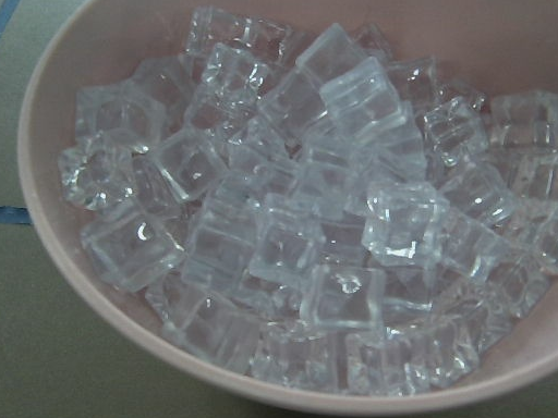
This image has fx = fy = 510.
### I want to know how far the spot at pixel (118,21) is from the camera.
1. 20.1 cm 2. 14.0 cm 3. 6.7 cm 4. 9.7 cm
1.

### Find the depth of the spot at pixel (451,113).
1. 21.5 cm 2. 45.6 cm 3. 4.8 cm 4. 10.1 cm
1.

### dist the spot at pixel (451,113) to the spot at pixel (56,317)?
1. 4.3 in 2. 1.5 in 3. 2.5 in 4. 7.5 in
4.

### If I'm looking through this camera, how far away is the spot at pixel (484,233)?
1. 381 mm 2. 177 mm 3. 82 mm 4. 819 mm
2.

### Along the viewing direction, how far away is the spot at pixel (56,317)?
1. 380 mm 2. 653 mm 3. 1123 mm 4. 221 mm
4.

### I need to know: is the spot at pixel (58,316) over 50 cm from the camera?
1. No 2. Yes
1.

